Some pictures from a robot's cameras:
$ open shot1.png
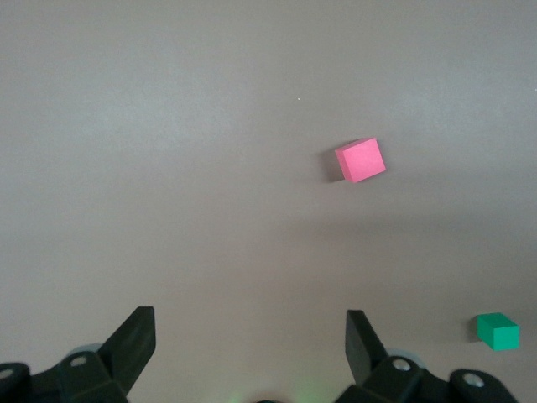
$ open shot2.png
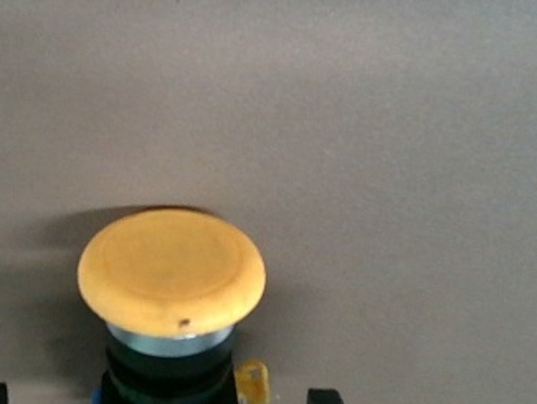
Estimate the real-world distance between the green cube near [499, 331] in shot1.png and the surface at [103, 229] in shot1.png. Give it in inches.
Roughly 31.2 inches.
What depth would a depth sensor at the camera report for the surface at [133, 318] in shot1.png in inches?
Roughly 5.4 inches.
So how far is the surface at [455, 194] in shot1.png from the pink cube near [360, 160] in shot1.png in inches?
Roughly 8.8 inches.
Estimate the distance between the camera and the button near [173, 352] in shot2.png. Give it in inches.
Roughly 5.1 inches.
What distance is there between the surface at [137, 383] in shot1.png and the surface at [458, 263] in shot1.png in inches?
Roughly 28.2 inches.
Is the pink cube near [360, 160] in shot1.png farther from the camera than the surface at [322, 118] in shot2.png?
Yes.
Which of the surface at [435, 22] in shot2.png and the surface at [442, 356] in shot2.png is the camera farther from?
The surface at [442, 356] in shot2.png.
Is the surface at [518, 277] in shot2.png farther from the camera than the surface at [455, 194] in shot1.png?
No.
